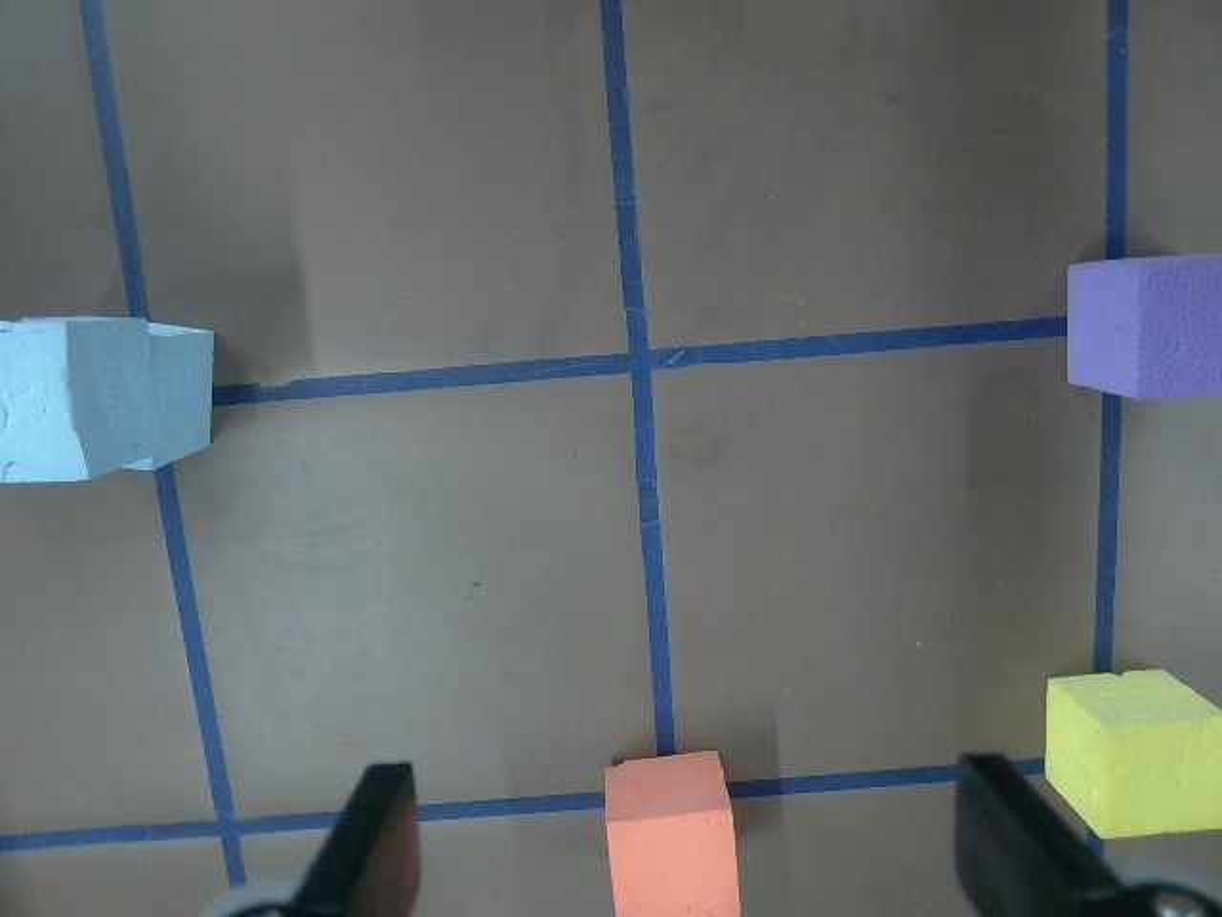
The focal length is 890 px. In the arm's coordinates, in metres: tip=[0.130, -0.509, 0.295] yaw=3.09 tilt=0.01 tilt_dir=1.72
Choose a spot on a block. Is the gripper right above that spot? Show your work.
Block: pixel (1135, 736)
Going straight down, the gripper lands at: (638, 499)
Gap right in the picture ≈ 0.231 m
Gap up in the picture ≈ -0.111 m
Picture right, in the arm's axes = (cos(yaw), sin(yaw)) = (cos(3.09), sin(3.09)) = (-0.999, 0.052)
Picture up, in the arm's axes = (-sin(yaw), cos(yaw)) = (-0.052, -0.999)
Move = gap right × picture right + gap up × picture up = 0.231 × (-0.999, 0.052) + (-0.111) × (-0.052, -0.999) = (-0.225, 0.123) m
Goal = tip + move = (0.130, -0.509) + (-0.225, 0.123) = (-0.095, -0.386) m
Distance to move = √((-0.225)² + 0.123²) = 0.256 m
Lined up (within 0.02 m)? 0.256 ≥ 0.02, so no
